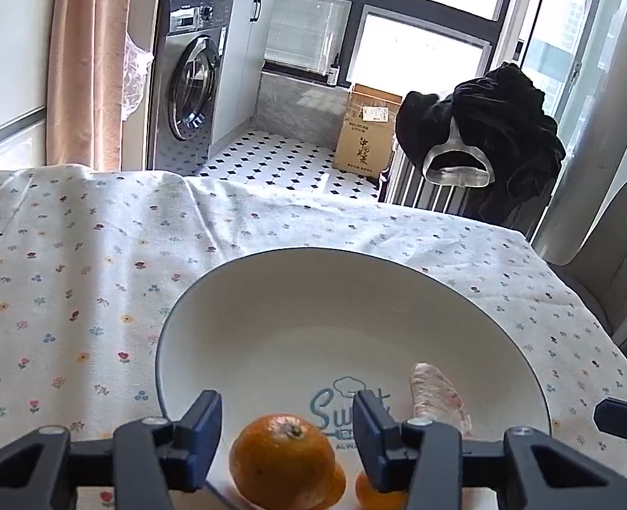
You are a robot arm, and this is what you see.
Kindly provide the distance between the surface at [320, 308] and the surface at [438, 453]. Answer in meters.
About 0.211 m.
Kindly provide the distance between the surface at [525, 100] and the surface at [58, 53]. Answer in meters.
About 1.154 m.
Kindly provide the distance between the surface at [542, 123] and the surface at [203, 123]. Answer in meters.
About 1.403 m.
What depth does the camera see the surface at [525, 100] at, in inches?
The depth is 43.0 in.
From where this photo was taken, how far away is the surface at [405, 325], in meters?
Roughly 0.298 m.
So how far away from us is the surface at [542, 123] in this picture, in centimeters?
The depth is 109.7 cm.
